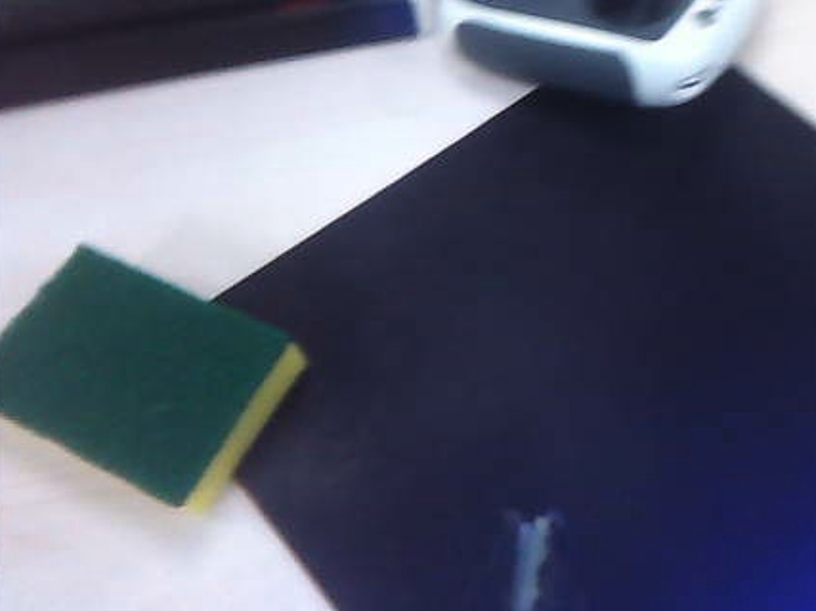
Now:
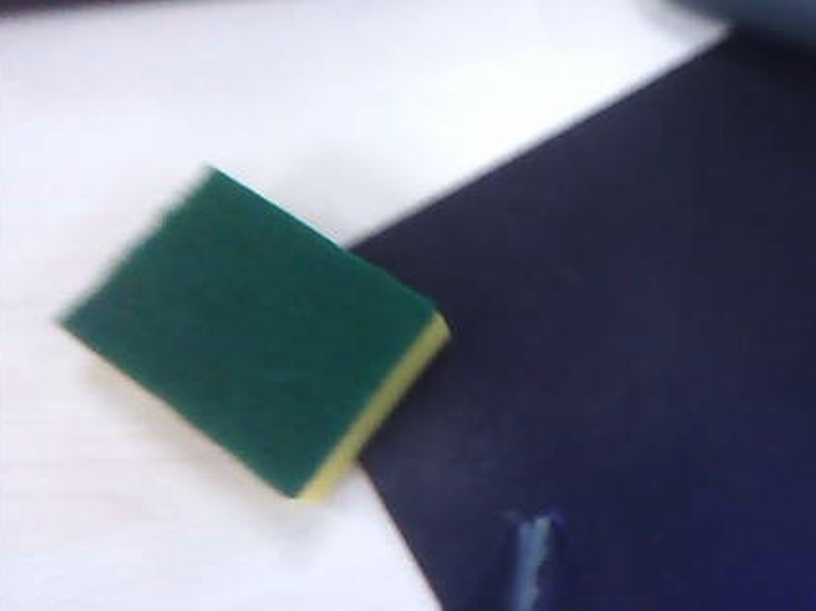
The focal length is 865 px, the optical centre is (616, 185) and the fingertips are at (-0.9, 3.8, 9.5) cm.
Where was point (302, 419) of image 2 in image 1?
[180, 442]
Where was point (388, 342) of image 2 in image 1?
[250, 371]
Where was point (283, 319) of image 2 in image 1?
[158, 363]
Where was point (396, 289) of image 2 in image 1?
[255, 328]
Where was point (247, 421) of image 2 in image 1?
[132, 449]
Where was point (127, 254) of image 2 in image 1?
[16, 327]
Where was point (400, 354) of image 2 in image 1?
[261, 380]
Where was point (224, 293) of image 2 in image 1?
[103, 347]
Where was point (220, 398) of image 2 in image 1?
[106, 433]
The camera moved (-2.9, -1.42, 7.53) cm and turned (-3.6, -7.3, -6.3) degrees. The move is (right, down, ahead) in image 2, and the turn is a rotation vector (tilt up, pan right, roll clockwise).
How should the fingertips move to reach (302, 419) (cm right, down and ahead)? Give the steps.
Match in image 1: (180, 442)
Lens distortion: small
With the camera's turn undone = (180, 442) rotated by (3.6, 7.3, 6.3) degrees = (295, 332)
Disparity in y = 332 - 419 = -87 px
Pixels from centre = 332 - 185 = 147 px
Depth = (focal length * move down - pixels from centre * move ahead) / disparity = (865 * (-1.42) - 147 * 7.53) / (-87) = (-1228.3 - 1106.91) / (-87) = -2335.21 / (-87) = 26.8 cm
Right of the camera = (x - centre x) * depth / focal length = (302 - 616) * 26.8 / 865 = -9.7 cm
Down from the camera = (y - centre y) * depth / focal length = (419 - 185) * 26.8 / 865 = 7.2 cm
Offset = (right, down, depth) - fingertips = (-9.7, 7.2, 26.8) - (-0.9, 3.8, 9.5) = (-8.8, 3.4, 17.3) cm
Between the fingers? no
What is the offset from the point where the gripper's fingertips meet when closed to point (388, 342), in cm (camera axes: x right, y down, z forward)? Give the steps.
Match in image 1: (250, 371)
Lens distortion: small
With the camera's turn undone = (250, 371) rotated by (3.6, 7.3, 6.3) degrees = (363, 275)
Disparity in y = 275 - 342 = -67 px
Pixels from centre = 275 - 185 = 90 px
Depth = (focal length * move down - pixels from centre * move ahead) / disparity = (865 * (-1.42) - 90 * 7.53) / (-67) = (-1228.3 - 677.7) / (-67) = -1906 / (-67) = 28.4 cm
Right of the camera = (x - centre x) * depth / focal length = (388 - 616) * 28.4 / 865 = -7.5 cm
Down from the camera = (y - centre y) * depth / focal length = (342 - 185) * 28.4 / 865 = 5.2 cm
Offset = (right, down, depth) - fingertips = (-7.5, 5.2, 28.4) - (-0.9, 3.8, 9.5) = (-6.6, 1.4, 18.9) cm
Between the fingers? no
